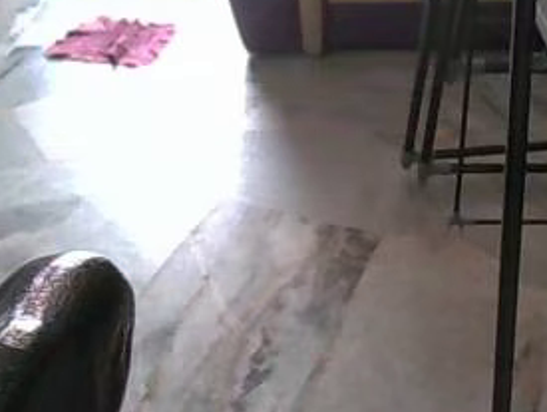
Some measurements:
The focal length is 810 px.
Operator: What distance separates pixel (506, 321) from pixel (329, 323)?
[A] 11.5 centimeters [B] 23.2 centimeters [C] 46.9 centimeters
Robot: C
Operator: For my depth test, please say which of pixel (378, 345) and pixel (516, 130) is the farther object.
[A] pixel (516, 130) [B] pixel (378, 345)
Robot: B
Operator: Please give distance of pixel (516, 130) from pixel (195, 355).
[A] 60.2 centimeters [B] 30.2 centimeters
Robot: A
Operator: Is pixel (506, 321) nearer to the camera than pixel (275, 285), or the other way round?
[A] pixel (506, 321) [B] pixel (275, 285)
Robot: A
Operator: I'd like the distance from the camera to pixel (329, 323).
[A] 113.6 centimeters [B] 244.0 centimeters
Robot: A
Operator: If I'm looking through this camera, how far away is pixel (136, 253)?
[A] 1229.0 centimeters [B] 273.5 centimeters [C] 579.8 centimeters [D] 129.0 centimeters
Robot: D
